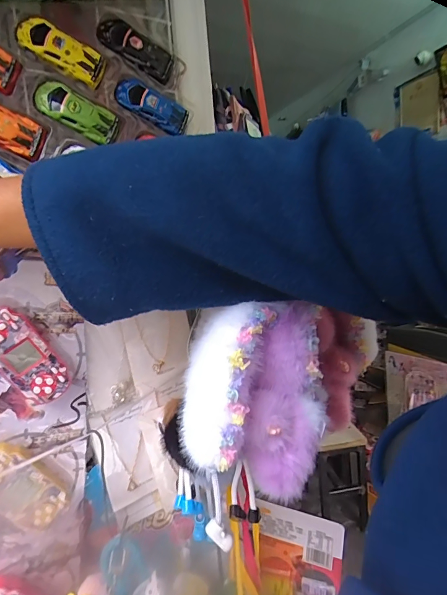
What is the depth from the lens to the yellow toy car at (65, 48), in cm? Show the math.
Edges: (17, 24), (103, 76)
True size across the line of sight ≈ 8.5 cm
Size in the image = sqrt((103 - 17)^2 + (76 - 24)^2) = 100 px
Focal length ≈ 350 px
Distance from the camera = focal length * true size / size in the image = 350 * 8.5 / 100 = 29.8 cm
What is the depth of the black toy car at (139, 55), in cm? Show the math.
Edges: (98, 23), (172, 73)
True size across the line of sight ≈ 8.2 cm
Size in the image = sqrt((172 - 98)^2 + (73 - 23)^2) = 89 px
Distance from the camera = focal length * true size / size in the image = 350 * 8.2 / 89 = 32.2 cm
